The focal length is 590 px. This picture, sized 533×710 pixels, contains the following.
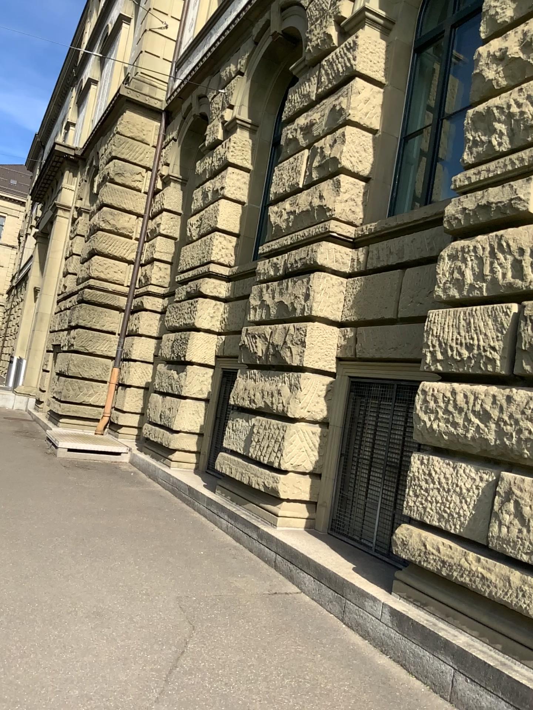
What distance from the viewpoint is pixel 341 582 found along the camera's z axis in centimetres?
439

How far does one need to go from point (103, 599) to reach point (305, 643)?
1345 mm

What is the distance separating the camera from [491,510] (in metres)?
3.45

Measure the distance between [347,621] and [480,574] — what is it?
3.55 ft

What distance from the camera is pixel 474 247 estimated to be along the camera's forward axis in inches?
154

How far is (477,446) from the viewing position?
3652 mm

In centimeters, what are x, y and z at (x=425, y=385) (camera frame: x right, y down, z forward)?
(109, 26, 406)

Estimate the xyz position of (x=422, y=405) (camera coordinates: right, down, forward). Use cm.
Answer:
(108, 40, 408)

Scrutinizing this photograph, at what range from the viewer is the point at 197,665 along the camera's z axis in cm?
324

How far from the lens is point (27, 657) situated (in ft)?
10.1

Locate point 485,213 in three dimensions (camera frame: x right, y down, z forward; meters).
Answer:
(1.49, -0.91, 4.00)

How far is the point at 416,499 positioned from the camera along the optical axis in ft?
13.1

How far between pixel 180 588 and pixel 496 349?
107 inches

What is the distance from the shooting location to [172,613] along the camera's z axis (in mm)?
3820

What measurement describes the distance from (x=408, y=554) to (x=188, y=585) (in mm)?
1591

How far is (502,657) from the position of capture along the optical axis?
316cm
